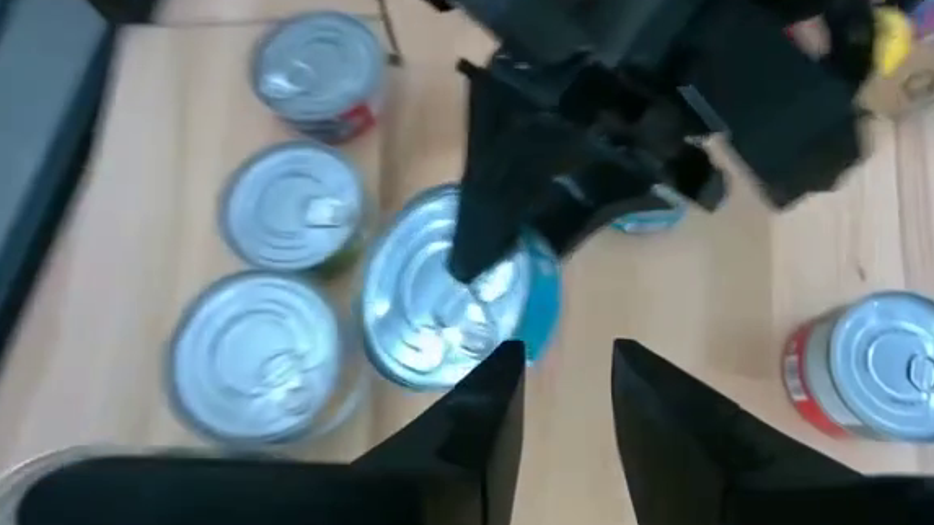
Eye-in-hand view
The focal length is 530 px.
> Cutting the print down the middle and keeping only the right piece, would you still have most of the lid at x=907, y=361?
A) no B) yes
B
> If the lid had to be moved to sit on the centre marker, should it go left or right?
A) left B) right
A
